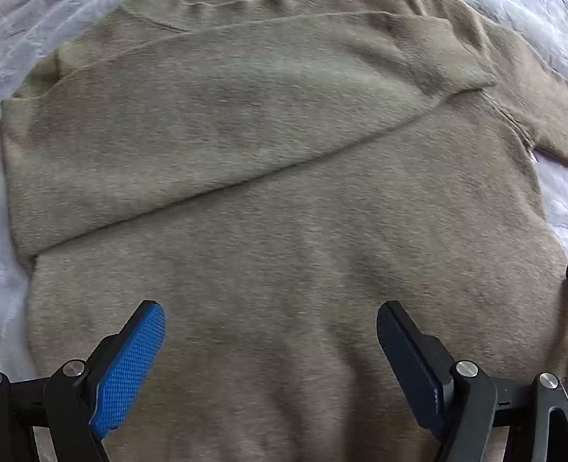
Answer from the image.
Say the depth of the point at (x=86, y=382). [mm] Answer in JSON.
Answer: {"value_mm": 64}
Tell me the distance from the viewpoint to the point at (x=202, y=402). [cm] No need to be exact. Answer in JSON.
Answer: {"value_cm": 16}
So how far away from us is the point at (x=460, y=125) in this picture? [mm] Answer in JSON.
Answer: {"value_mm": 203}
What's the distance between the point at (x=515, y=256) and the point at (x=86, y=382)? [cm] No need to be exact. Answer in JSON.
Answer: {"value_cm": 24}
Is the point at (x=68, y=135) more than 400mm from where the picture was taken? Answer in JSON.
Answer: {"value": false}
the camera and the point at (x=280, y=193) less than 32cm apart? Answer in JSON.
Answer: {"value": true}
